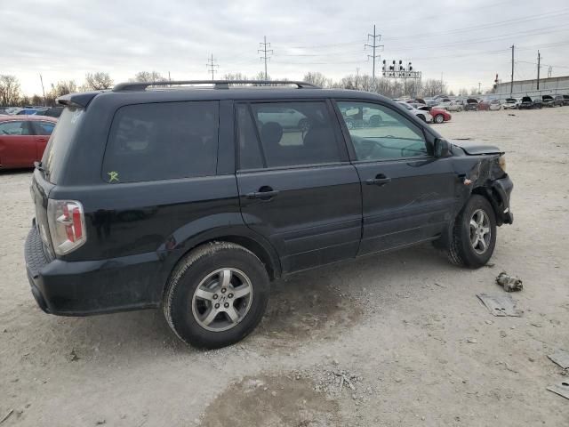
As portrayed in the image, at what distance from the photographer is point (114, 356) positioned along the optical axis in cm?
315

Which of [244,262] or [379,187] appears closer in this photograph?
[244,262]

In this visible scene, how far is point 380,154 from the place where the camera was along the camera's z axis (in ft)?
12.7

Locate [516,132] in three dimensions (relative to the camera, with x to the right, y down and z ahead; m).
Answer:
(10.41, -3.64, 19.45)

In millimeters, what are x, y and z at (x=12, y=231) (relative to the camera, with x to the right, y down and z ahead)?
(-3827, 257, 6121)

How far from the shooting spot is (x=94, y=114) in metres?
2.75

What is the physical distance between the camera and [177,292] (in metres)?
2.92

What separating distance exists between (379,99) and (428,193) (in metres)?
1.00

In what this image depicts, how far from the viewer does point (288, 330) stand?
3.46 meters

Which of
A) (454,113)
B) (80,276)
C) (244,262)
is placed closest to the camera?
(80,276)

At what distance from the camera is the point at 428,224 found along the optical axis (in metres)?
4.17

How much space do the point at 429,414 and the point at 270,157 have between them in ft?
6.52

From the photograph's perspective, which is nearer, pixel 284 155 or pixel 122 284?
pixel 122 284

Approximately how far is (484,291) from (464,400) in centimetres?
172

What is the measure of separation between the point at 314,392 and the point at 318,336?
660 millimetres

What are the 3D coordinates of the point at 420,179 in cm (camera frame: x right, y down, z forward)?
(126, -32, 400)

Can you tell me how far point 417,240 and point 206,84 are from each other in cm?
239

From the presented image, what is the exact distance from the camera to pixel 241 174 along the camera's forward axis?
310cm

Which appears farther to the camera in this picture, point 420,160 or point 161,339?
point 420,160

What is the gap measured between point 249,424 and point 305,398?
39cm

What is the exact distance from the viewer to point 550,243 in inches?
207

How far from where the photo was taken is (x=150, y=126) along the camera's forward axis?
289 centimetres

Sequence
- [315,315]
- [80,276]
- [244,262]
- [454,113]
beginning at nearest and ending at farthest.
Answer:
1. [80,276]
2. [244,262]
3. [315,315]
4. [454,113]
